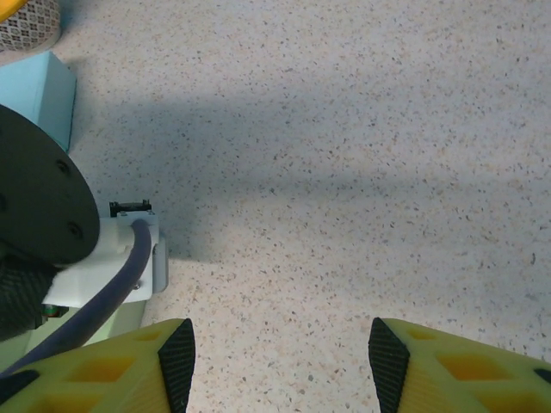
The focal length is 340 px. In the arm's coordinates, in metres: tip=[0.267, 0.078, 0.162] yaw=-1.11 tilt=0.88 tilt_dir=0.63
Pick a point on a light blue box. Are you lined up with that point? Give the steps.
Light blue box: pixel (37, 83)
Spot straight below the gripper: (327, 346)
Gap right in the picture: about -0.269 m
Gap up in the picture: about 0.249 m
Picture right, in the arm's axes = (cos(yaw), sin(yaw)) = (cos(-1.11), sin(-1.11)) = (0.445, -0.896)
Picture up, in the arm's axes = (-sin(yaw), cos(yaw)) = (0.896, 0.445)
Move = gap right * picture right + gap up * picture up = -0.269 * (0.445, -0.896) + 0.249 * (0.896, 0.445) = (0.103, 0.352) m
Goal = tip + move = (0.267, 0.078) + (0.103, 0.352) = (0.370, 0.430) m
Length of the move = sqrt(0.103^2 + 0.352^2) = 0.367 m
Lined up (within 0.02 m)? 0.367 >= 0.02, so no
